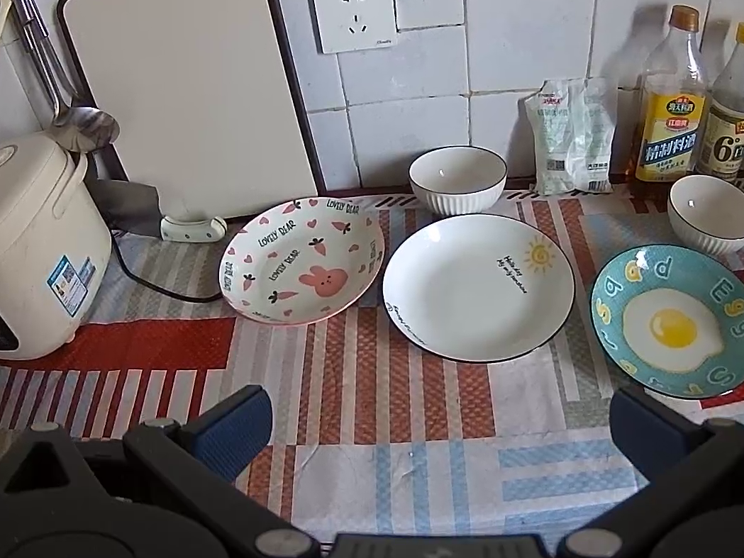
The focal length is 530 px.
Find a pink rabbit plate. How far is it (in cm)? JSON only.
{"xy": [308, 256], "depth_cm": 63.3}
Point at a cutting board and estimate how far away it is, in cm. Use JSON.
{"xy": [179, 38], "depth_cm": 51.1}
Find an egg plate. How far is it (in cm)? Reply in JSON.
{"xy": [675, 317], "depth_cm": 53.5}
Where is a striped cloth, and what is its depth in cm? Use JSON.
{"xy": [387, 438], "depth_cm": 47.6}
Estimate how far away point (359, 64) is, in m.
0.590
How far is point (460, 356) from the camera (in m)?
0.507
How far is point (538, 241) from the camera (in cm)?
59.8
